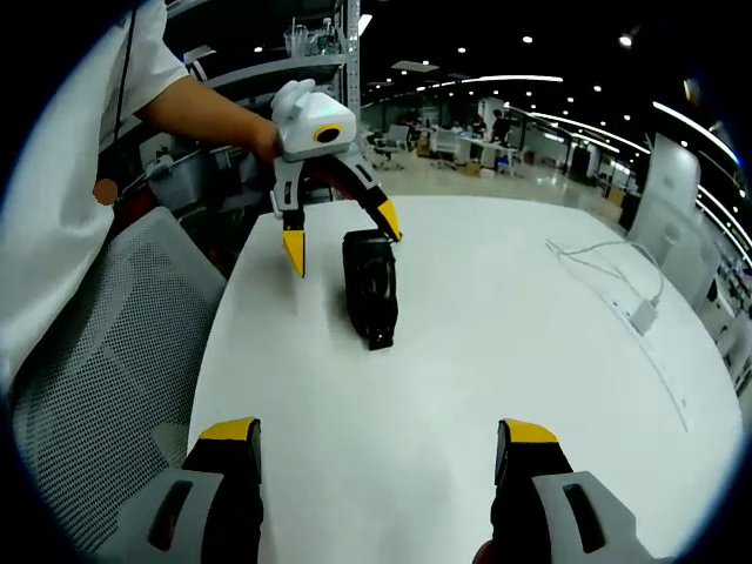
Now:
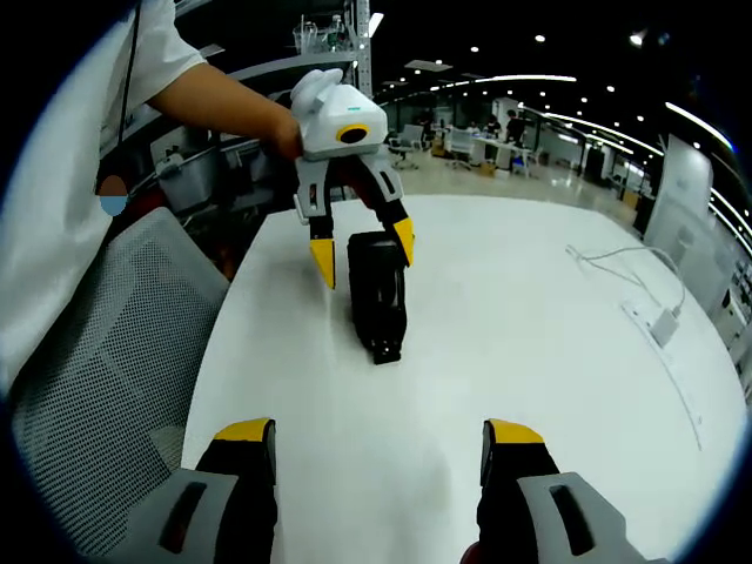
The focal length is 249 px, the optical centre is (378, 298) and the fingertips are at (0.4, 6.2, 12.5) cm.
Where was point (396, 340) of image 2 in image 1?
[389, 327]
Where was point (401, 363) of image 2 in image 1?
[393, 349]
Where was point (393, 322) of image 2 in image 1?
[385, 310]
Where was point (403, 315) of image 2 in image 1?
[395, 304]
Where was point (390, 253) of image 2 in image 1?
[382, 248]
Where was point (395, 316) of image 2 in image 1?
[387, 305]
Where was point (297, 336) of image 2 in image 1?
[292, 332]
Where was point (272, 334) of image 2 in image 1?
[267, 331]
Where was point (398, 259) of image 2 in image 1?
[391, 254]
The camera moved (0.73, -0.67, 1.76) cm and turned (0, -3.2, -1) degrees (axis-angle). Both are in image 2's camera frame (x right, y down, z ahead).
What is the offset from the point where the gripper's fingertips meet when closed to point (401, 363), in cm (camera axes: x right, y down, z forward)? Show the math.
In image 1: (393, 349)
Lens distortion: too large to triangulate
Depth by eye ≈ 21.3 cm
Right of the camera = (x - centre x) · depth / focal length = (401 - 378) · 21.3 / 249 = 2.0 cm
Down from the camera = (y - centre y) · depth / focal length = (363 - 298) · 21.3 / 249 = 5.6 cm
Offset = (right, down, depth) - fingertips = (2.0, 5.6, 21.3) - (0.4, 6.2, 12.5) = (1.6, -0.6, 8.8) cm
Between the fingers? no
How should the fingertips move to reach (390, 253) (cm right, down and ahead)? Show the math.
In image 1: (382, 248)
Lens distortion: small
Corrected for the turn = (382, 248) rotated by (0, 3.2, 1) degrees = (397, 248)
Parallax in x = 397 - 390 = 7 px, too small to triangulate
Depth by eye ≈ 19.9 cm
Right of the camera = (x - centre x) · depth / focal length = (390 - 378) · 19.9 / 249 = 1.0 cm
Down from the camera = (y - centre y) · depth / focal length = (253 - 298) · 19.9 / 249 = -3.6 cm
Offset = (right, down, depth) - fingertips = (1.0, -3.6, 19.9) - (0.4, 6.2, 12.5) = (0.6, -9.8, 7.4) cm
Between the fingers? no
